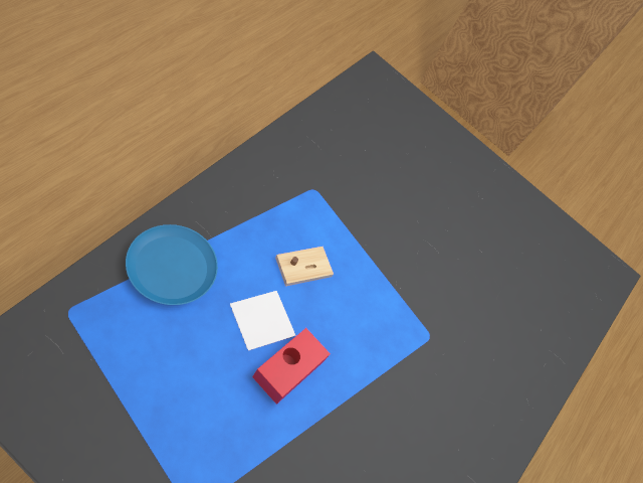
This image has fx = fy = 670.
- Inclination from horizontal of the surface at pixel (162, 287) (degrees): 0 degrees
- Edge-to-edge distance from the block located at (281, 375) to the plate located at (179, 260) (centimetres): 15 cm
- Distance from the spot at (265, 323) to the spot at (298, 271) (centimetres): 11 cm
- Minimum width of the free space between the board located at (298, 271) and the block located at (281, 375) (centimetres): 9 cm
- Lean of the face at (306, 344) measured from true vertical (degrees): 90 degrees
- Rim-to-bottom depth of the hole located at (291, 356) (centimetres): 3 cm
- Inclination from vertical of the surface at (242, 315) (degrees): 90 degrees
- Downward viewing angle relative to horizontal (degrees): 55 degrees
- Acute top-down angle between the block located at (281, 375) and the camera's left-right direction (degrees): 46 degrees
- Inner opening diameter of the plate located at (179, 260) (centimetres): 14 cm
